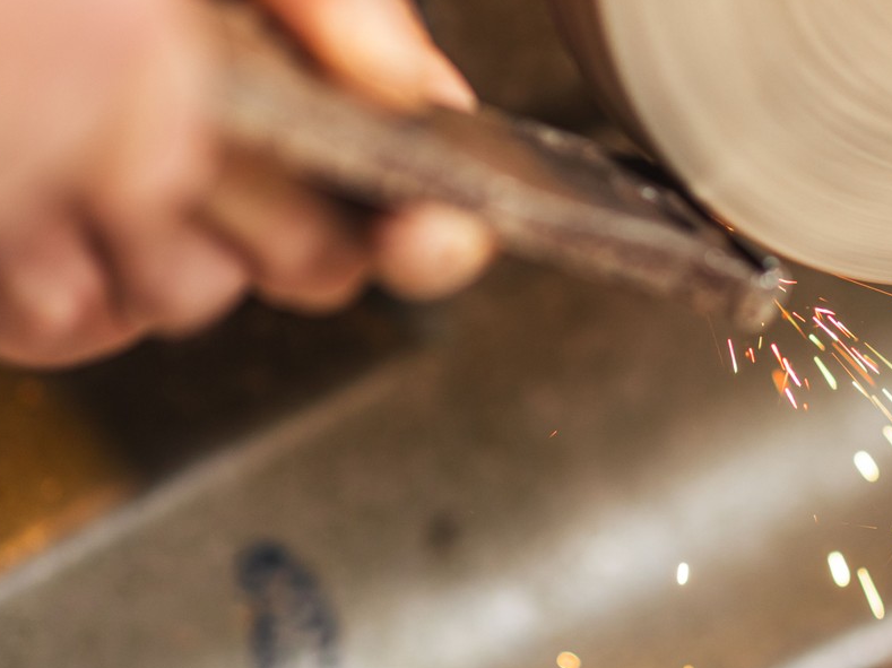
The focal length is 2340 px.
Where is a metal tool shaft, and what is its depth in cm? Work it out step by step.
Location: (491, 176)
Endpoints: (226, 72), (778, 294)
Span in the image = √((778 - 226)² + (294 - 72)²) = 595 px
Physical span ≈ 8.9 cm
Distance from the camera = focal length · physical span / span in the image = 2340 · 8.9 / 595 = 35.0 cm
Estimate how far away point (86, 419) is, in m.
0.57
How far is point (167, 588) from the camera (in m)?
0.57
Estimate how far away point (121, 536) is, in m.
0.56
